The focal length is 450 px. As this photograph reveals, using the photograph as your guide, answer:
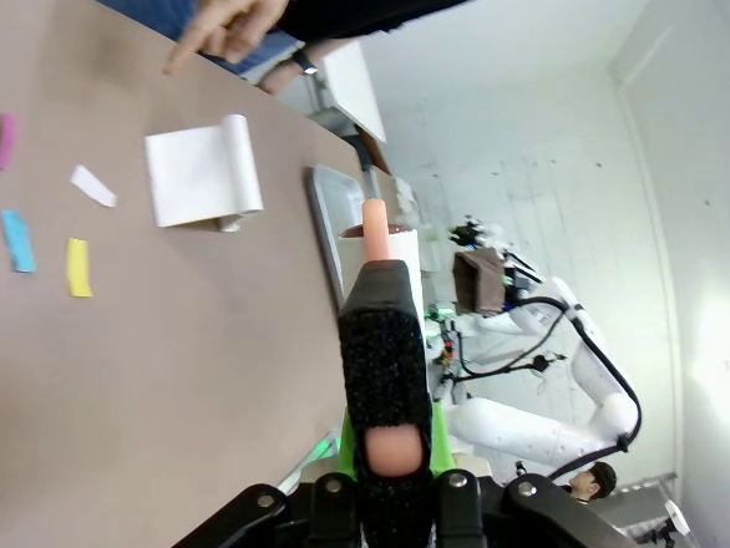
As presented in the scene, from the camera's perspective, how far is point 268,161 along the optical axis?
0.713 metres

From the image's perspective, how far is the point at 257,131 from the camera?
69.7 centimetres

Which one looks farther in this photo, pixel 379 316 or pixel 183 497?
pixel 183 497

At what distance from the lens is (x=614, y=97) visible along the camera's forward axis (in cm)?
337.5

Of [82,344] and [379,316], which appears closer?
[379,316]

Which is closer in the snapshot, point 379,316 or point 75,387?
point 379,316

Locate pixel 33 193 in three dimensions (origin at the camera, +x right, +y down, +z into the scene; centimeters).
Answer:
(-26.7, -6.9, 29.1)

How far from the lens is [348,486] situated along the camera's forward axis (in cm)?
10.2

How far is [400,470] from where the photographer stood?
105mm

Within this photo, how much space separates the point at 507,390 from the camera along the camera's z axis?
3.762 metres

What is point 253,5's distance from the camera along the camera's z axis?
381 millimetres

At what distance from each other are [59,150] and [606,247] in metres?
3.888

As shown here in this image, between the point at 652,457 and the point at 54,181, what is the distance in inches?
177.66

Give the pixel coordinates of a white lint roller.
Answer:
[389, 244]

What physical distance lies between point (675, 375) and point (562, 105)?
2.574 metres

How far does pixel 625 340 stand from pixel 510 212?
1.505 m

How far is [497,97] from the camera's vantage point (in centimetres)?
365.8

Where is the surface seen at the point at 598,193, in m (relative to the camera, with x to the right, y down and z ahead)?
(1.985, -0.711, 3.459)
